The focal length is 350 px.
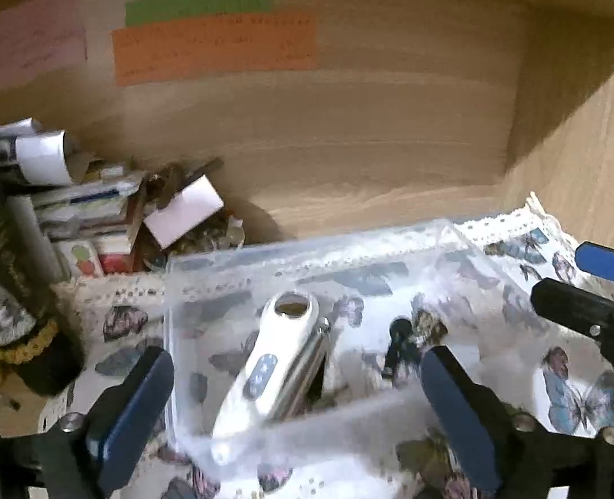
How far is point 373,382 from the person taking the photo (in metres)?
0.251

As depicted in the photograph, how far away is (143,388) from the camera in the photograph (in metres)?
0.083

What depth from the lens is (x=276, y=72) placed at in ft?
1.072

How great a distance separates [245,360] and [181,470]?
105 millimetres

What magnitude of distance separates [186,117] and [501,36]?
1.384 ft

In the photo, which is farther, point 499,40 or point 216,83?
point 499,40

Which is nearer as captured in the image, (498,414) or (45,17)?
(498,414)

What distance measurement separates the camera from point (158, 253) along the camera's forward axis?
1.003 feet

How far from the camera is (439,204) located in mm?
483

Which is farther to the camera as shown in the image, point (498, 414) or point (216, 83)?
point (216, 83)

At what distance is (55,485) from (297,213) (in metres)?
0.394

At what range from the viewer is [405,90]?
37.5 cm

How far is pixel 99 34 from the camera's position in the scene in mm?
246

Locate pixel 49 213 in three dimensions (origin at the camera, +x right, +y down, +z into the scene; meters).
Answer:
(-0.200, -0.029, 0.216)

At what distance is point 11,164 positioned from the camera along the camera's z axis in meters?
0.181

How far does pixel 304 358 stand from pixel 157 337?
0.422ft

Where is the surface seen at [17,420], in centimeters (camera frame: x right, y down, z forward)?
(-24.4, 14.4, 19.1)

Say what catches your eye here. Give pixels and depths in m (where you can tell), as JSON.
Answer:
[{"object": "smooth white opener", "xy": [267, 367], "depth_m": 0.236}, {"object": "clear plastic bin", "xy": [184, 344]}]
